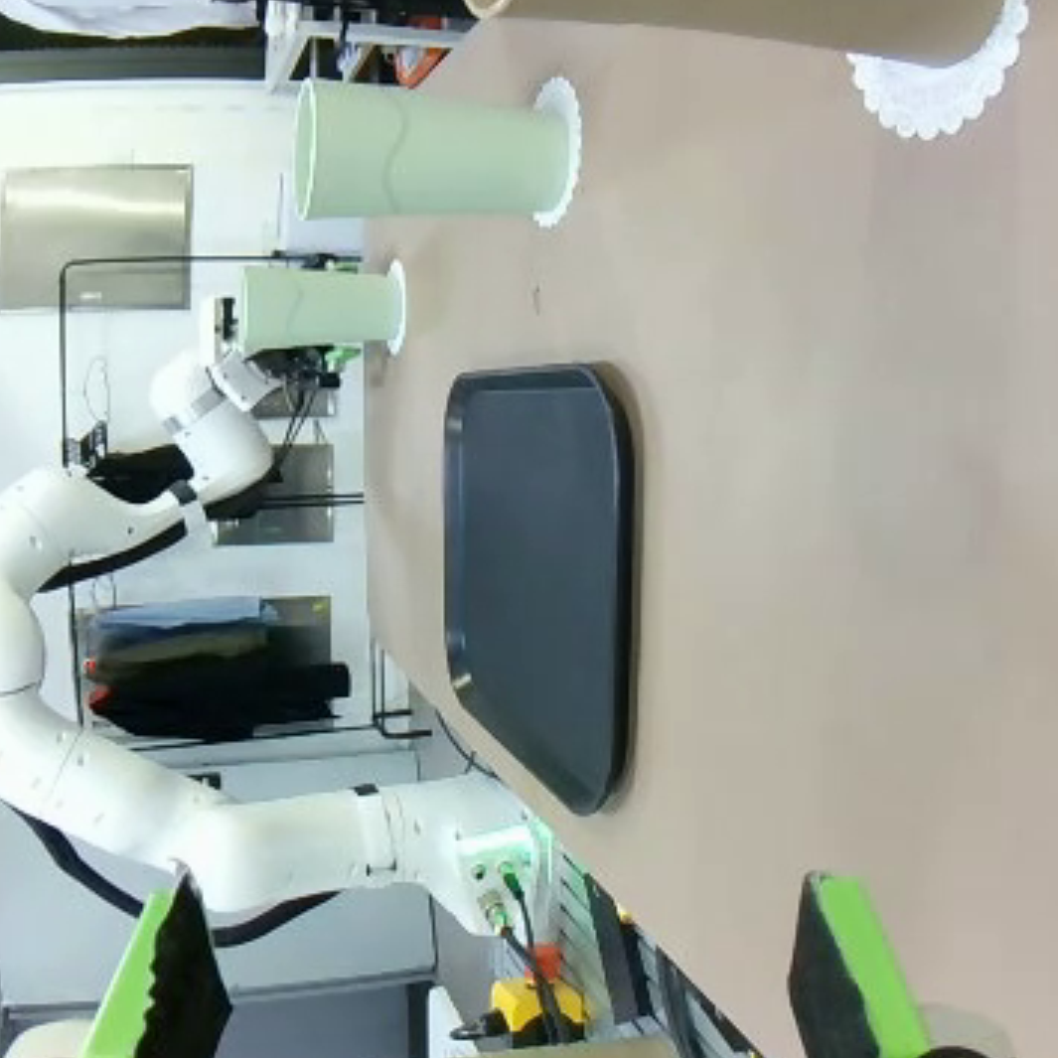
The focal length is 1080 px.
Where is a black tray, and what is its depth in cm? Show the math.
Location: (540, 457)
Endpoints: (539, 371), (539, 776)
Apparent size = 776 - 371 = 405 px
True size ~ 26.1 cm
Depth = focal length * true size / apparent size = 1080 * 26.1 / 405 = 69.6 cm
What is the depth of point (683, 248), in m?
0.495
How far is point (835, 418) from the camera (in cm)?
39.2
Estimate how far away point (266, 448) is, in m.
1.267
